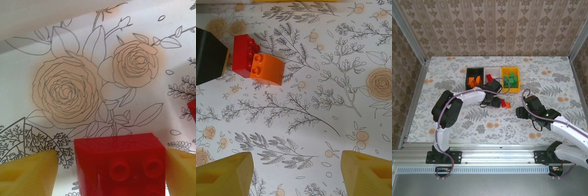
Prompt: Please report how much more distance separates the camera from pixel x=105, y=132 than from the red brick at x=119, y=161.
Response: Pixel x=105, y=132 sits 2.2 cm further back.

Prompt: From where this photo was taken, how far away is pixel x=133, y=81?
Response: Maybe 9.0 cm.

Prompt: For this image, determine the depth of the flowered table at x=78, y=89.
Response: 9.1 cm.

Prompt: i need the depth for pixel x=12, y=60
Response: Roughly 8.9 cm.

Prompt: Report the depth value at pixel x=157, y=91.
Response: It's 9.1 cm away.

